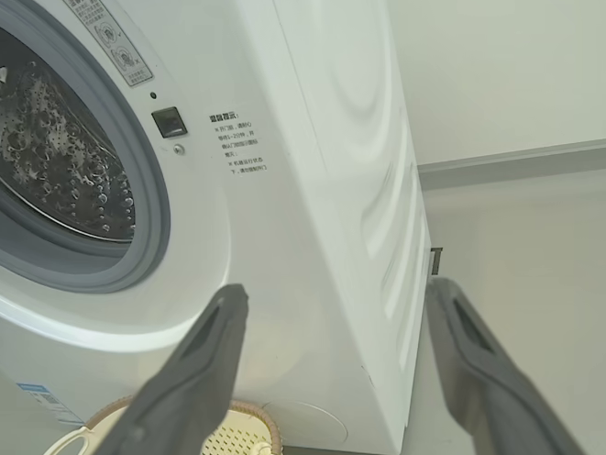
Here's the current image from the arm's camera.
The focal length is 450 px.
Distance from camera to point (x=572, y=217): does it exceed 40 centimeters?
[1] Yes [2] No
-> 1
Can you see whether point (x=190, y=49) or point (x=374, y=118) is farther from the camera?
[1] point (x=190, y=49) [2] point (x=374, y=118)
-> 2
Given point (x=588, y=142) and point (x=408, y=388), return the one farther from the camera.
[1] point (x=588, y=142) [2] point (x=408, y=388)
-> 1
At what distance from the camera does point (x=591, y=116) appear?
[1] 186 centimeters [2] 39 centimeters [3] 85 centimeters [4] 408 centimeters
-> 3
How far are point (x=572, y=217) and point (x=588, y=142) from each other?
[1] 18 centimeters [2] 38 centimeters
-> 1
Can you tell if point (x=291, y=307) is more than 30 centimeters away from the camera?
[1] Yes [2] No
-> 1
